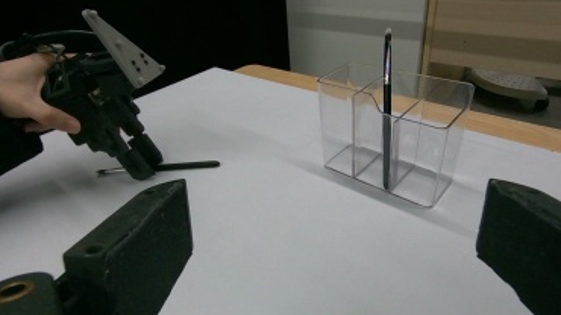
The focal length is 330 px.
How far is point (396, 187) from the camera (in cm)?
31.6
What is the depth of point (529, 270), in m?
0.078
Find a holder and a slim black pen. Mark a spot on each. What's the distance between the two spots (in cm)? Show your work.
Holder: pixel (437, 130), depth ≈ 25.8 cm
Slim black pen: pixel (388, 32), depth ≈ 31.2 cm
Difference in the image plane ≈ 10.3 cm
Depth difference = 31.2 - 25.8 = 5.4 cm
Straight-line distance = sqrt(difference in the image plane^2 + depth difference^2) = sqrt(10.3^2 + 5.4^2) = 11.6 cm
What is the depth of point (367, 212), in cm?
30.8
